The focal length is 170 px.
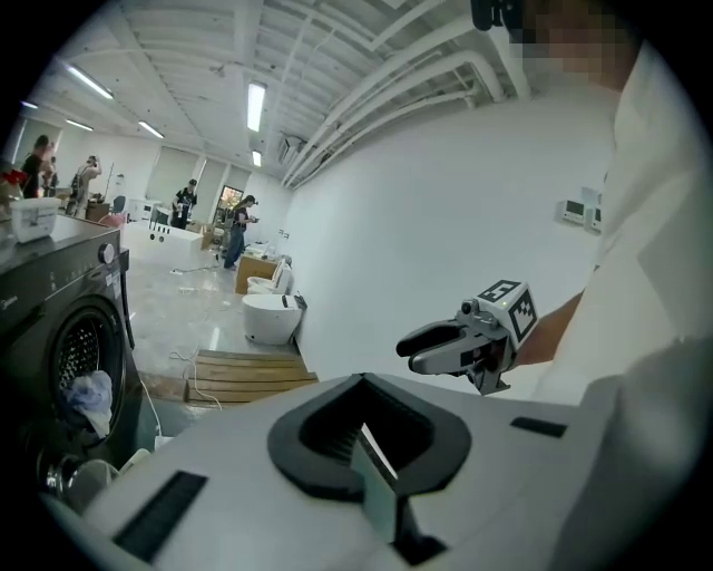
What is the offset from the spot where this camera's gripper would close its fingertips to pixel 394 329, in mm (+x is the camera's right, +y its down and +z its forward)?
(181, 151, 758)

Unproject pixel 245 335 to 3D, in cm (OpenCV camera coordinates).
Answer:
(-128.3, 49.7, 165.8)

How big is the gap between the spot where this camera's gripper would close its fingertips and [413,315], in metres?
0.74

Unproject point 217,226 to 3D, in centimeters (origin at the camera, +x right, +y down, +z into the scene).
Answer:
(-398.8, -181.3, 375.0)

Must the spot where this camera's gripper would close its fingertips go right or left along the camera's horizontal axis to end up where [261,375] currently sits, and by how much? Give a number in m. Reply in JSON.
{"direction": "left", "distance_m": 0.808}

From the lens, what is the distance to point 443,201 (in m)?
0.76

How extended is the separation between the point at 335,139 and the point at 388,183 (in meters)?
1.30

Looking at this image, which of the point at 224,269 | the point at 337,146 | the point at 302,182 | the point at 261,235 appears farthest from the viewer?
the point at 261,235

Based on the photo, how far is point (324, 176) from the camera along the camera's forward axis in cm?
238.0

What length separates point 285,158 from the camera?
2.70 metres

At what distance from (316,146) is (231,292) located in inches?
105.69

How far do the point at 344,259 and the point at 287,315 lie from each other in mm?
881

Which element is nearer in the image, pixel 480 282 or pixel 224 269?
pixel 480 282

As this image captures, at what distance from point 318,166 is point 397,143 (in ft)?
7.07

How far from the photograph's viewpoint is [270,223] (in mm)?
4104

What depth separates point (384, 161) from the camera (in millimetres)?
1215

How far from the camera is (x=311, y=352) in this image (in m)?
1.53

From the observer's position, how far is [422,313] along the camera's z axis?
760mm

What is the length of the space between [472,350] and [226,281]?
3388mm

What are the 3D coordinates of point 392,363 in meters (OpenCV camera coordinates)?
(0.175, 0.378, 0.836)

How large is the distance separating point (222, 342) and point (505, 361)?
202.6cm

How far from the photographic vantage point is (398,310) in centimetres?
87.7

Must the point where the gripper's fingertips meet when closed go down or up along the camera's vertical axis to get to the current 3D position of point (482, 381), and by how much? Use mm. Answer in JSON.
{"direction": "down", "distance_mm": 74}

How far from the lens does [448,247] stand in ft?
2.33

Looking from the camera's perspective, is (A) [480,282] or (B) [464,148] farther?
(B) [464,148]

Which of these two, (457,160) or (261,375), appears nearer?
(457,160)

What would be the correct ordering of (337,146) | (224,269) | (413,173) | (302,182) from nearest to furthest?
(413,173)
(337,146)
(224,269)
(302,182)
